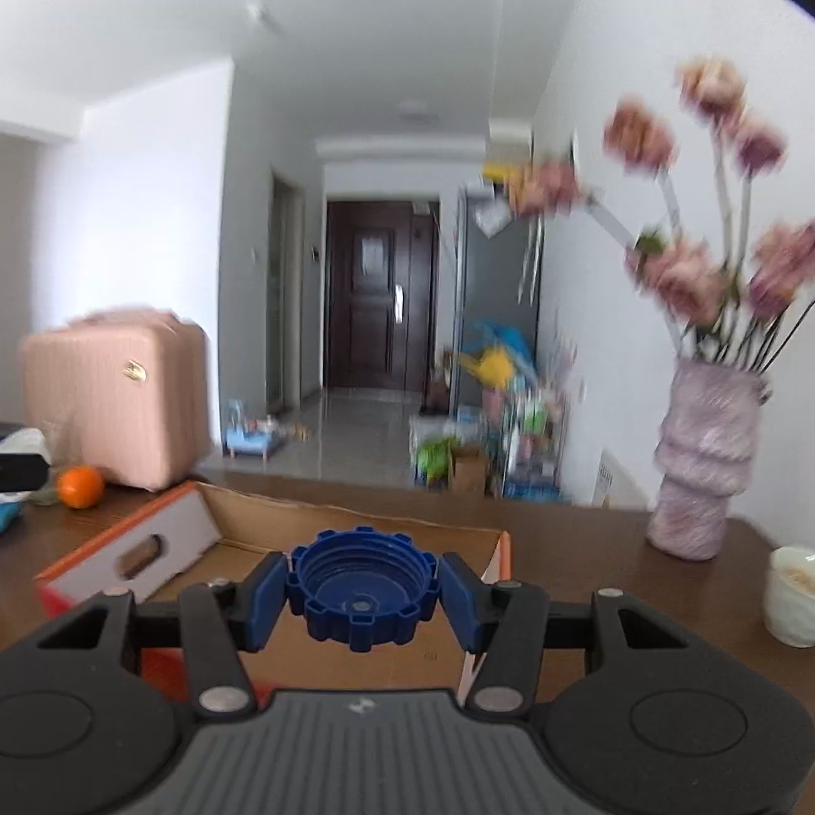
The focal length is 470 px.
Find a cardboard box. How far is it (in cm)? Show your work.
Pixel: (468, 462)
Edges: (450, 469), (488, 471)
Apparent size = sqrt((488 - 450)^2 + (471 - 469)^2) = 38 px
Real size ≈ 19.5 cm
Depth = focal length * real size / apparent size = 470 * 19.5 / 38 = 241.2 cm
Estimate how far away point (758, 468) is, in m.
0.556
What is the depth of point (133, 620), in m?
0.080
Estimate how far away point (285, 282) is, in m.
3.910
